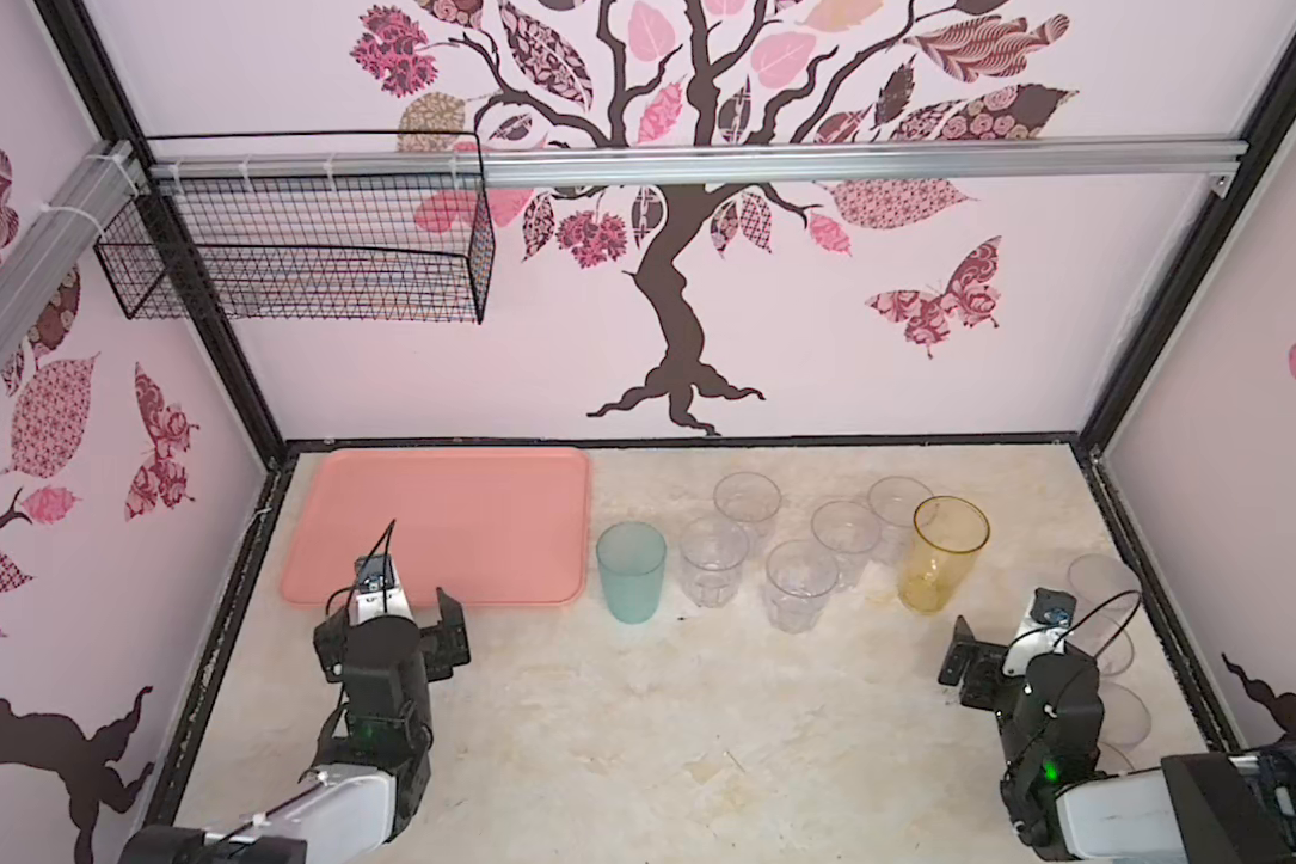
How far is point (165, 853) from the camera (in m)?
0.462
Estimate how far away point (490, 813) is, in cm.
90.4
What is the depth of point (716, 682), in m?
0.998
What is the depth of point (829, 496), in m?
1.177
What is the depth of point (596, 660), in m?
1.013
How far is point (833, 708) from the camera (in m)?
0.978
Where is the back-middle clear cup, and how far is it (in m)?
(848, 529), 1.083 m
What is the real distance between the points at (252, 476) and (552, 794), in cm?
67.1
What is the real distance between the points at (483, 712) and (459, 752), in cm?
5.3
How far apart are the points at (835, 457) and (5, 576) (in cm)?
96.0
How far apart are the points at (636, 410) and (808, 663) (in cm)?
44.2
